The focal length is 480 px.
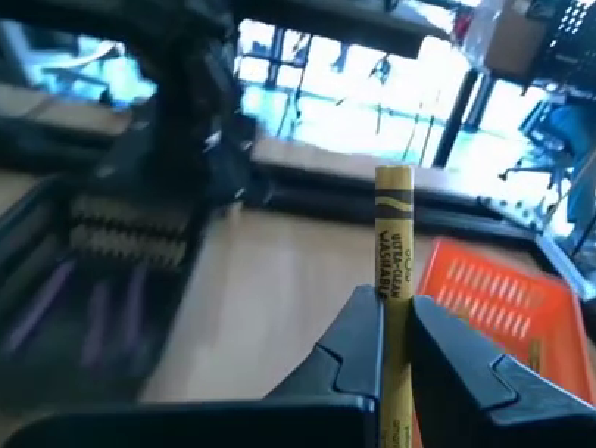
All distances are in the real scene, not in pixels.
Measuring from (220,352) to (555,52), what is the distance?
2051mm

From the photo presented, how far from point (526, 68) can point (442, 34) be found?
1.373m

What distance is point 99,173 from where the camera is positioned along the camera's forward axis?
419 millimetres

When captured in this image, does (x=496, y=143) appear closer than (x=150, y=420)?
No

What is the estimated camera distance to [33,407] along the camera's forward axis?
0.255m

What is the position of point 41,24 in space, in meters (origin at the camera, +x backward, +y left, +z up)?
(-0.760, 0.373, 0.294)

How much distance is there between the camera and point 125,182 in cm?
40.8

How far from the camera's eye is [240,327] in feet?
1.078

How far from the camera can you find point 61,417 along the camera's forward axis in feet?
0.122

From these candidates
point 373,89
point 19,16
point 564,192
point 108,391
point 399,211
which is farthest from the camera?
point 373,89

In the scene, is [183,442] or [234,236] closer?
[183,442]

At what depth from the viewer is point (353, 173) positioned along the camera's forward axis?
57.2 cm

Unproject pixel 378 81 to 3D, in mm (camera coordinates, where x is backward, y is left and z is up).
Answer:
(-3290, -569, 987)

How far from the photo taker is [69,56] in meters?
1.764

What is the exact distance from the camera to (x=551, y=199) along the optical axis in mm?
2640

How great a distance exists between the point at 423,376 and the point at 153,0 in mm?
363

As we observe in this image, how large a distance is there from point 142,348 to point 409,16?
0.705m

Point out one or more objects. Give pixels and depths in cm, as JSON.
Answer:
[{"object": "upright yellow crayon", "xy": [392, 280], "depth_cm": 9.8}]
